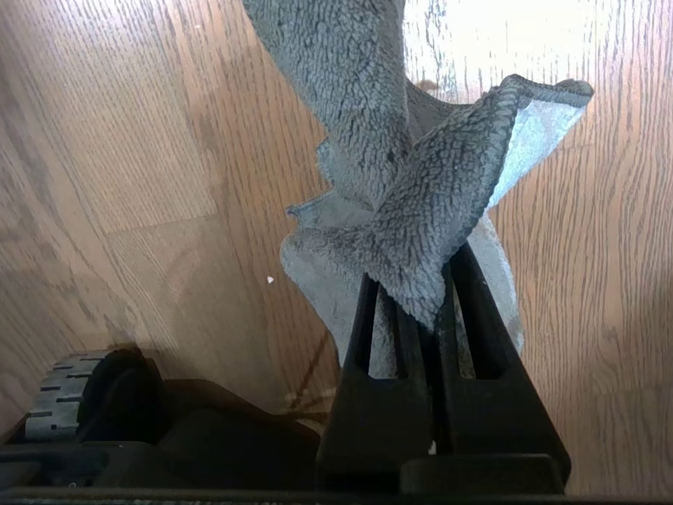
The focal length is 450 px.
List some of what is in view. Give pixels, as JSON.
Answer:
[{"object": "cloth", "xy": [414, 196]}]

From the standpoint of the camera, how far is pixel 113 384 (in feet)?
1.58

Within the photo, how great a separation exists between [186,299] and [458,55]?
38.2 cm

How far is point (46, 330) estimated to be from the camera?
0.55 meters

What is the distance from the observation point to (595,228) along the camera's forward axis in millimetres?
447

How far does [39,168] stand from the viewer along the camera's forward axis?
472 mm

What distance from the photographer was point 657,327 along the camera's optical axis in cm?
48.2

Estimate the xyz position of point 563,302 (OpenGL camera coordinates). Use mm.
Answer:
(253, -56, -483)

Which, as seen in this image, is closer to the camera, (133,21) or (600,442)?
(133,21)

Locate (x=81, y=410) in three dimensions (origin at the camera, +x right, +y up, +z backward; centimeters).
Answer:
(-23.9, -14.8, -44.1)

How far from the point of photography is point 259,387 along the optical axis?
1.830 ft

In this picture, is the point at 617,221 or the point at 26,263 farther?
the point at 26,263

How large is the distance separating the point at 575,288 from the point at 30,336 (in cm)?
63.1

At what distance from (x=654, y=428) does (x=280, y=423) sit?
1.564 ft

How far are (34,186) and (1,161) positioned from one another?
3.6 centimetres

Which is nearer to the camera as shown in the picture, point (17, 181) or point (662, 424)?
point (17, 181)

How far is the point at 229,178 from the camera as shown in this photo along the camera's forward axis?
0.46 metres

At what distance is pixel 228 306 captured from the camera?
51.7 cm
